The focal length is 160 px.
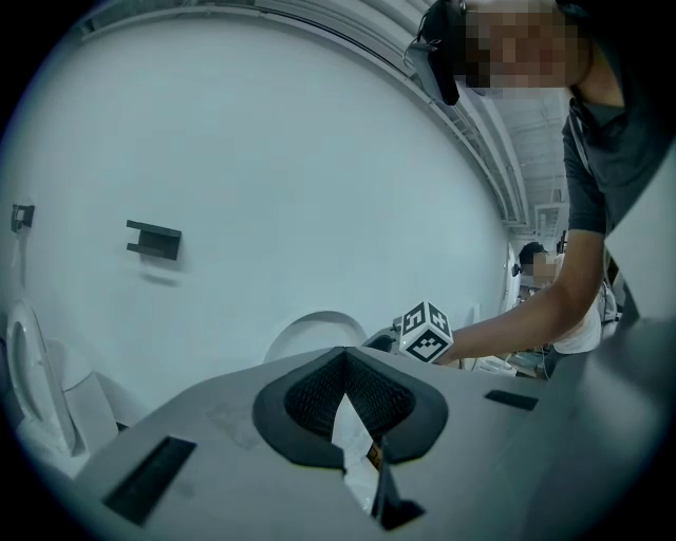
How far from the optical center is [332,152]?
58.5 cm

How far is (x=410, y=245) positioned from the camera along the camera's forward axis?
84.5 centimetres

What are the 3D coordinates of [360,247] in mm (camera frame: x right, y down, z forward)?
(92, -95, 690)

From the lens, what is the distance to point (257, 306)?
0.514 m

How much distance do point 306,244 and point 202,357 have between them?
575mm

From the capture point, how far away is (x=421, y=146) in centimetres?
87.0

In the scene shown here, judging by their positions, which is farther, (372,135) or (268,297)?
(372,135)

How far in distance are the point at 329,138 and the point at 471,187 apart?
1658 millimetres

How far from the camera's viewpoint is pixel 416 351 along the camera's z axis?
0.725 ft

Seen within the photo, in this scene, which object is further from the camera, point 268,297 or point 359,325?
point 268,297

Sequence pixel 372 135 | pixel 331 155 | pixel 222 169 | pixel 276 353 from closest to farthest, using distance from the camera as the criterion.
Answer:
pixel 276 353
pixel 222 169
pixel 331 155
pixel 372 135

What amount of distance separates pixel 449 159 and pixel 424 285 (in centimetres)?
115.2

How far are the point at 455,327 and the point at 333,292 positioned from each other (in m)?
1.363

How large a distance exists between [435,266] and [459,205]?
2.276 feet

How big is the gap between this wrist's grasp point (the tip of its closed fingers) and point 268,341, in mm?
268

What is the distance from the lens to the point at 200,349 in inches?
16.62

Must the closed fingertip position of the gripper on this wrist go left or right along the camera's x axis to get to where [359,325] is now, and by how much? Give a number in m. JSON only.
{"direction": "right", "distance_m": 0.049}

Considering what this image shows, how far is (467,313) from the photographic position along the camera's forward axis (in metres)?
1.389

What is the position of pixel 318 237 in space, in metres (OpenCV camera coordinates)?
(-0.080, -0.123, 0.596)

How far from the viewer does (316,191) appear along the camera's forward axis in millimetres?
574

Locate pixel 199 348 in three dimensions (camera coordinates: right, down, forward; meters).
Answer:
(-0.496, 0.278, 0.421)

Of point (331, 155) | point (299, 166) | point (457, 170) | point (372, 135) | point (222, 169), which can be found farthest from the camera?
point (457, 170)

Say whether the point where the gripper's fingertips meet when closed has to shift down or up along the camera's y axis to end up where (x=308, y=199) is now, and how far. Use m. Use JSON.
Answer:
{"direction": "up", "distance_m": 0.317}

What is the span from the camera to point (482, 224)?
58.43 inches

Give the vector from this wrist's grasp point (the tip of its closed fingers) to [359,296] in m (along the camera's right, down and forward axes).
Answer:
(0.082, 0.068, 0.599)

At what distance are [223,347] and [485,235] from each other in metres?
2.584
